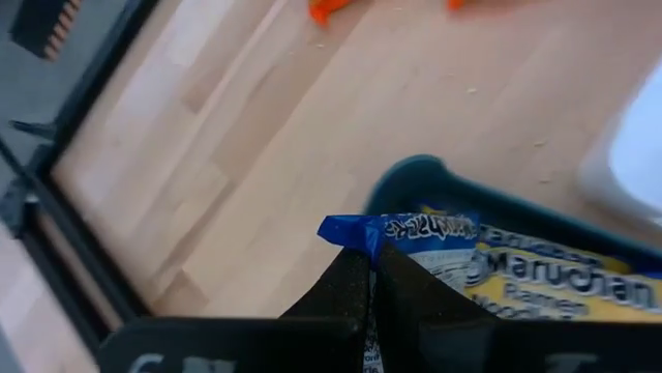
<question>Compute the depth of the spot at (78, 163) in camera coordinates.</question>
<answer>Roughly 44.8 centimeters.</answer>
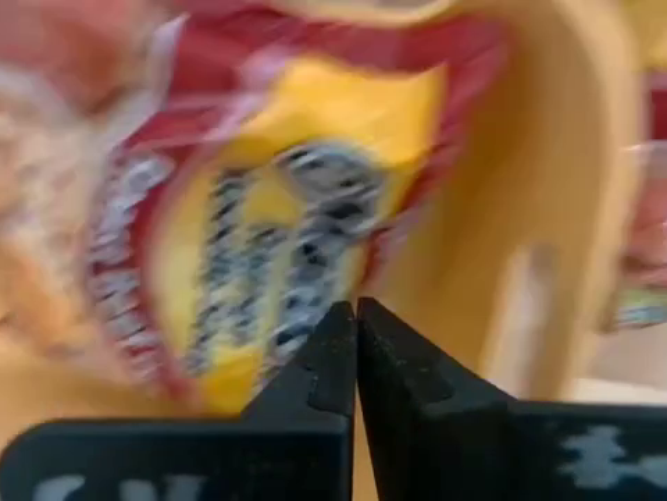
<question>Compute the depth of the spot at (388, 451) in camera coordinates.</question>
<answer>Roughly 7.5 centimeters.</answer>
